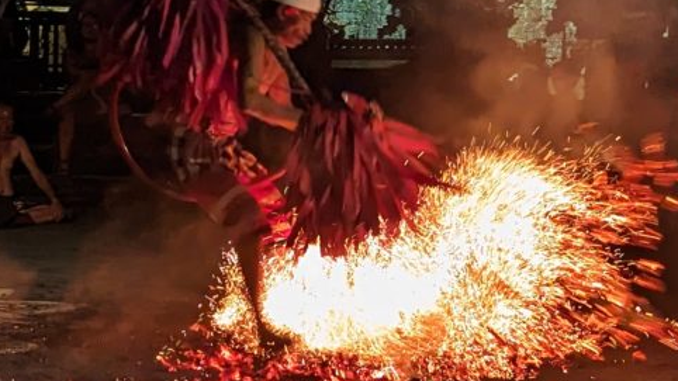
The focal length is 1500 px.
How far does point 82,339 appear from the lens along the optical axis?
7.97 meters

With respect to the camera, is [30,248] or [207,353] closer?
[207,353]

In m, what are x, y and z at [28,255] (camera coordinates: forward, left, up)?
(11.68, 2.42, -0.50)

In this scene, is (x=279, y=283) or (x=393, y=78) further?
(x=393, y=78)

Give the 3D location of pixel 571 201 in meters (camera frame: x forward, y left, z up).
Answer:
(8.20, -1.27, -0.06)

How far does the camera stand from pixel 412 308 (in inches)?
304

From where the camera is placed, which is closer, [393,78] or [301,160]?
[301,160]

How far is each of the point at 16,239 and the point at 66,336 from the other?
15.8 ft

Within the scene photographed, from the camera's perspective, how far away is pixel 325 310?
786 centimetres

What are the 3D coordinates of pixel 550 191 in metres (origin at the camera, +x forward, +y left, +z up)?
(8.14, -1.15, -0.01)

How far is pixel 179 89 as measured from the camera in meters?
7.14

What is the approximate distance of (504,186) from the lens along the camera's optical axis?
8091mm

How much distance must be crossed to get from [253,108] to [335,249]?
2.65 feet

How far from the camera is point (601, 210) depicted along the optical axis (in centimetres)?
848

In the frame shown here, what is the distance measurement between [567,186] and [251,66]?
206 centimetres

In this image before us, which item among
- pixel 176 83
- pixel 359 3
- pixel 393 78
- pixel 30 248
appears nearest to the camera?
pixel 176 83

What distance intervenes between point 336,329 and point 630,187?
8.12 feet

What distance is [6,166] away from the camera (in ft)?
45.2

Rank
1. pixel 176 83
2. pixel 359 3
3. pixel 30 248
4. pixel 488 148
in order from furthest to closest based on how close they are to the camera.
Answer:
pixel 359 3, pixel 30 248, pixel 488 148, pixel 176 83

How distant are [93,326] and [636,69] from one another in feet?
15.6

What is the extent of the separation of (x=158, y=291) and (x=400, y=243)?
253 centimetres

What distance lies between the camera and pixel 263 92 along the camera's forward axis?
7.35 metres

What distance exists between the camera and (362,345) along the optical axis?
7.44m
